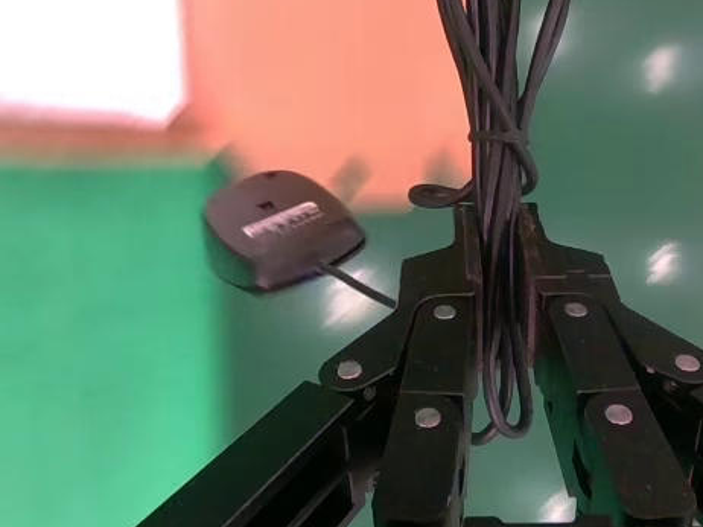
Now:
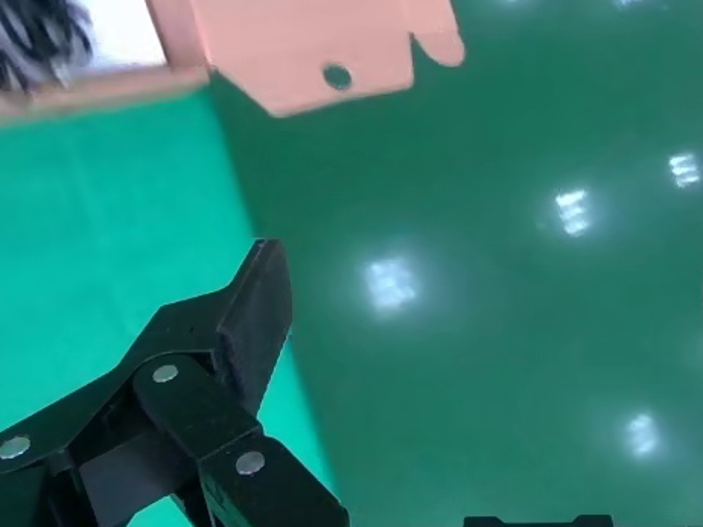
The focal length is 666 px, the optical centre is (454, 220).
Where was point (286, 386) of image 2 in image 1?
hidden
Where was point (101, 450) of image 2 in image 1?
on the gripper
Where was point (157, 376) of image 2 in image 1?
on the gripper
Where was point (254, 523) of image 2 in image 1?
on the gripper
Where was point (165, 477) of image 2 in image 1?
on the gripper
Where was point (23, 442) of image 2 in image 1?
on the gripper
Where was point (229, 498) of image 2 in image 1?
on the gripper
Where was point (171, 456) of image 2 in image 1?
on the gripper
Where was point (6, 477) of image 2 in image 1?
on the gripper
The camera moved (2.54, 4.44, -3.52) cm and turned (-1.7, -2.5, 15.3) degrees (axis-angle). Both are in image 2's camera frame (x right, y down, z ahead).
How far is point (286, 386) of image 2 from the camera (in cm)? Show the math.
In image 1: hidden, so can't triangulate
Estimated depth ≈ 50.4 cm
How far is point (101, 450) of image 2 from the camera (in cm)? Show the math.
In image 1: it moves with the camera, so can't triangulate
Estimated depth ≈ 9.2 cm
